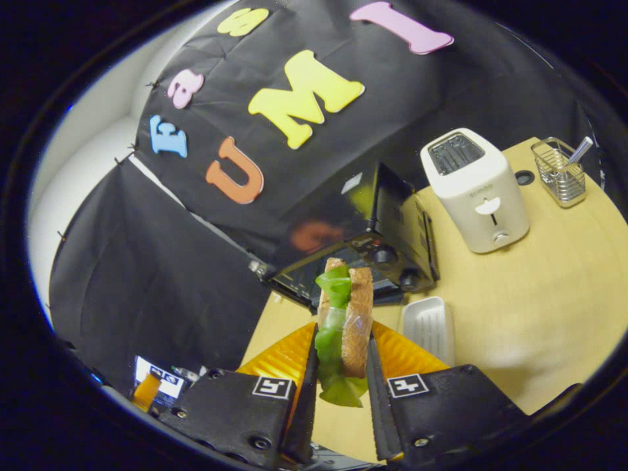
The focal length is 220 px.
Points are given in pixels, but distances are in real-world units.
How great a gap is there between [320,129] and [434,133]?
37.3 cm

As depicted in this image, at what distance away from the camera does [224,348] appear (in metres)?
1.049

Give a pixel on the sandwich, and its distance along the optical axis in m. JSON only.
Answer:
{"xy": [343, 326], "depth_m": 0.104}

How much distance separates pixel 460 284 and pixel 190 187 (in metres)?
1.336

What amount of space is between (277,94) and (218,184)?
61.2 cm

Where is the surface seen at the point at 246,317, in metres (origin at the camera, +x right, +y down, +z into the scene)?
(-0.366, 0.483, 0.982)

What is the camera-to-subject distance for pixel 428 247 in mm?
352

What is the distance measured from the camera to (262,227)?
1.100 metres

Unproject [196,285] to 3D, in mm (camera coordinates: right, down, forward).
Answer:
(-623, 289, 944)

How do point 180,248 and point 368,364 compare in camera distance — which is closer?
point 368,364

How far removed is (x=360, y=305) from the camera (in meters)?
0.111

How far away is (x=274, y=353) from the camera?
9.3cm

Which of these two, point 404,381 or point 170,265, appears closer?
point 404,381

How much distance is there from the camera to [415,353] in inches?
3.21

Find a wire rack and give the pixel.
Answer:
(558, 171)

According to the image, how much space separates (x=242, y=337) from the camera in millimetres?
1028

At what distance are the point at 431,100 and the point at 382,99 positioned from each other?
0.148 m

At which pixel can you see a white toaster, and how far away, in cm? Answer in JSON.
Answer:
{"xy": [476, 190], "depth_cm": 21.8}

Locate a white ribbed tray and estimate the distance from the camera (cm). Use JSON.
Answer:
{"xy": [428, 326], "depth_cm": 27.9}

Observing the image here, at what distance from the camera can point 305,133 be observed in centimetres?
65.4

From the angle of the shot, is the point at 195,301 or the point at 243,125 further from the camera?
the point at 195,301
